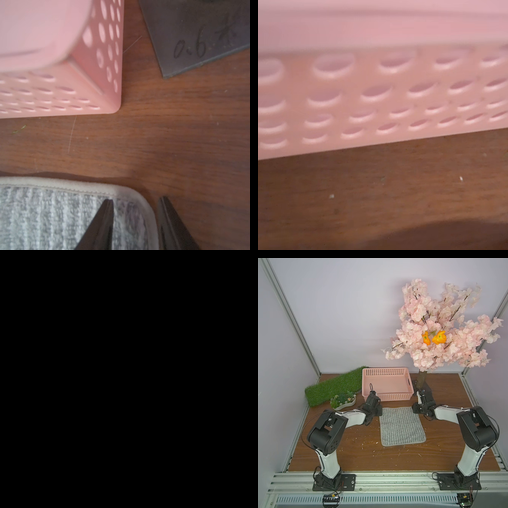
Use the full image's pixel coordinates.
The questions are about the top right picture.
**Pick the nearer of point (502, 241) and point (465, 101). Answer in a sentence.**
Point (465, 101) is nearer.

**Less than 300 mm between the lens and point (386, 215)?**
Yes

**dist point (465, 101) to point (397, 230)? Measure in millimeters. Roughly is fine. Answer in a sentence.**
They're about 67 mm apart.

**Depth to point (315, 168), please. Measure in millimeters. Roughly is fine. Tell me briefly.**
Depth: 123 mm.

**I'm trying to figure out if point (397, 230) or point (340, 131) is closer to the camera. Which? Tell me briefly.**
Point (340, 131), it seems.

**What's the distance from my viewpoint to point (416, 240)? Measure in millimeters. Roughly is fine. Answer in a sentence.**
Its depth is about 126 mm.

